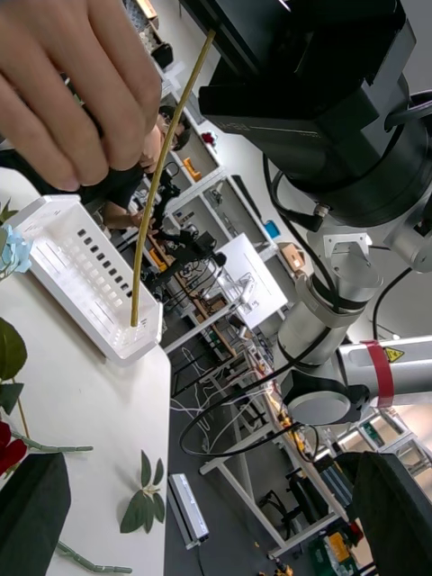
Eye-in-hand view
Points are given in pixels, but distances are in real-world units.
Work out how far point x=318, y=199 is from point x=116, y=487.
About 19.8 inches.
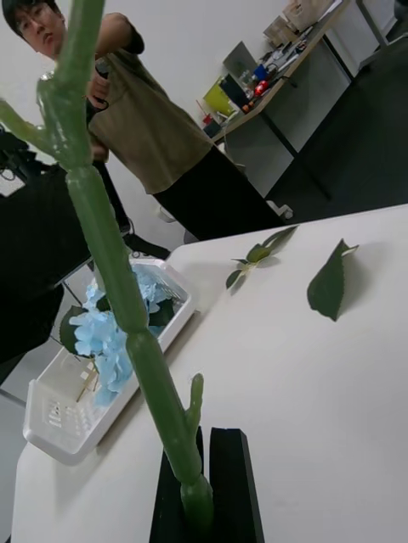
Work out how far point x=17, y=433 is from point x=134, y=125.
About 78.0 inches.
